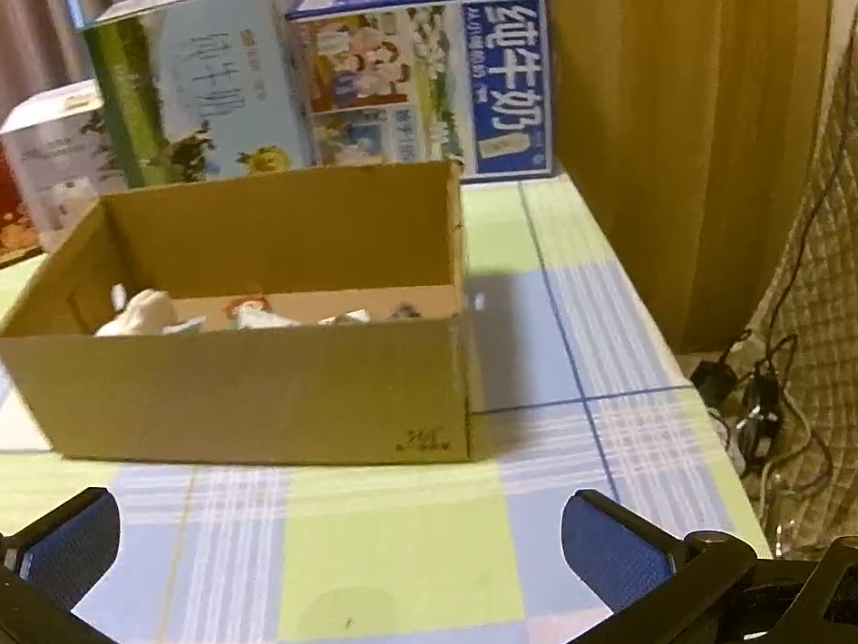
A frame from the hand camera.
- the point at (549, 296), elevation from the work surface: 0.0 centimetres
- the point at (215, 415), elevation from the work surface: 5.4 centimetres
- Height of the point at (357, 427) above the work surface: 4.2 centimetres
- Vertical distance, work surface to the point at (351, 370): 9.4 centimetres
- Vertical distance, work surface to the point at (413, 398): 6.7 centimetres
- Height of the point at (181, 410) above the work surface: 6.0 centimetres
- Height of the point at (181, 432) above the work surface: 3.6 centimetres
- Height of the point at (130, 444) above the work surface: 2.0 centimetres
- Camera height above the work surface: 37.4 centimetres
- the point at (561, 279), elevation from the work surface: 0.0 centimetres
